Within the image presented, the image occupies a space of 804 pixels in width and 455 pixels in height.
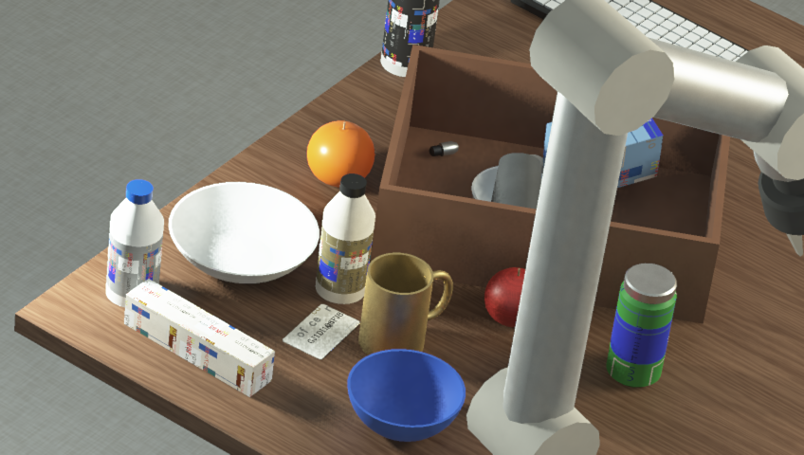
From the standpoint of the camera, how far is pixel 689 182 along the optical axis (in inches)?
170.22

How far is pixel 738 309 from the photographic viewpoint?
4139mm

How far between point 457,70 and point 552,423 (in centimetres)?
77.9

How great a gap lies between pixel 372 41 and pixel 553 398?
7.283ft

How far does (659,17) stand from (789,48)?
6.94 inches

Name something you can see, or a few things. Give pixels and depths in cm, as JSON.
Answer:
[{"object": "card", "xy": [320, 331], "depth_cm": 402.4}, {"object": "bowl", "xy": [405, 393], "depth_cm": 394.1}]

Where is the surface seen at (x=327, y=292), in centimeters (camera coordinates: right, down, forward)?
(-8.7, 7.6, 406.4)

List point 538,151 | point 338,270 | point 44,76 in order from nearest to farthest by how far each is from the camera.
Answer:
1. point 338,270
2. point 538,151
3. point 44,76

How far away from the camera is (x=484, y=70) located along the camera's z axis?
4.289m

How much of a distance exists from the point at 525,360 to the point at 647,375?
1.387 feet

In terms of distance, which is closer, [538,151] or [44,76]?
[538,151]

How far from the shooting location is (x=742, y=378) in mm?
4039

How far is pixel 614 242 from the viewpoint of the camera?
4056mm

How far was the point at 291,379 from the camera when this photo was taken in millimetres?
3953

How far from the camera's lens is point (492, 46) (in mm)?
4516

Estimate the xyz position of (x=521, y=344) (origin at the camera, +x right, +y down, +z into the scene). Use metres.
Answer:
(0.124, 0.121, 3.592)

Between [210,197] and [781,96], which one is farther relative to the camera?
[210,197]

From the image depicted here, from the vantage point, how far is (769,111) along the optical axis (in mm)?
3534
